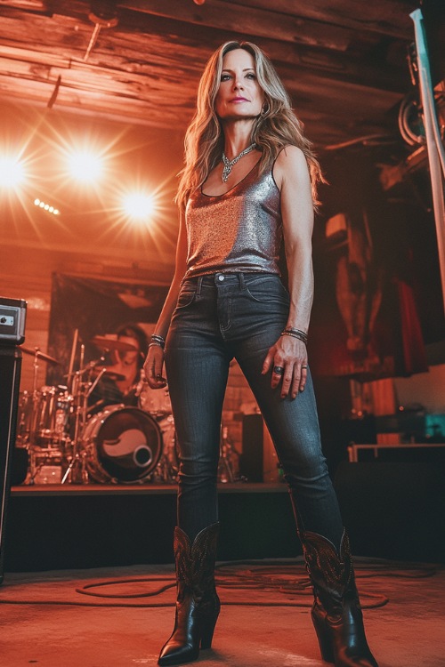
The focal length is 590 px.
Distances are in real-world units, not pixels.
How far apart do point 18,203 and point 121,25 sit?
382 centimetres

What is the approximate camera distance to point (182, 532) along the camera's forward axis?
1.59m

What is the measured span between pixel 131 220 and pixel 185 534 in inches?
248

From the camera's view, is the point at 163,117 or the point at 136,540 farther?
the point at 163,117

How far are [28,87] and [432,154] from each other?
3180mm

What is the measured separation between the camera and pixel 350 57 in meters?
3.85

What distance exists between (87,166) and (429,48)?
3.86 meters

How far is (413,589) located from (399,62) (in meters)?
3.15

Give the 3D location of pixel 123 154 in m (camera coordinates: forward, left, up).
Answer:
(5.50, 0.93, 1.67)

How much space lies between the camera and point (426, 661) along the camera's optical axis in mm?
1511

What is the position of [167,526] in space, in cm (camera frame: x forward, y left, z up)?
(331, 31, -109)

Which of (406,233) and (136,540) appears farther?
(406,233)

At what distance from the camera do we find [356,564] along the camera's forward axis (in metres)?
3.22

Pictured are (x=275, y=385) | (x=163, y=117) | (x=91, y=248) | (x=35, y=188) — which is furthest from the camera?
(x=91, y=248)

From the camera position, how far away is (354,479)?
343cm

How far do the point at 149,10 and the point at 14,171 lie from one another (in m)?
3.01

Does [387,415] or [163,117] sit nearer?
[163,117]

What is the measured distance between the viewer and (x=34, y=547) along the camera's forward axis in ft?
10.0

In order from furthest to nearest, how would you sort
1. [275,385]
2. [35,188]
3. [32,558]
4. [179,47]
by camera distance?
[35,188], [179,47], [32,558], [275,385]

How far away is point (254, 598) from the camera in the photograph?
2.38m

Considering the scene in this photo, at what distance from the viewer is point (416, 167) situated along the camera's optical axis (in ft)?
14.0

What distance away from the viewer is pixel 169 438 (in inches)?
252

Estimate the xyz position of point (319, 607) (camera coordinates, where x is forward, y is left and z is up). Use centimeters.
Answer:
(143, -24, -67)
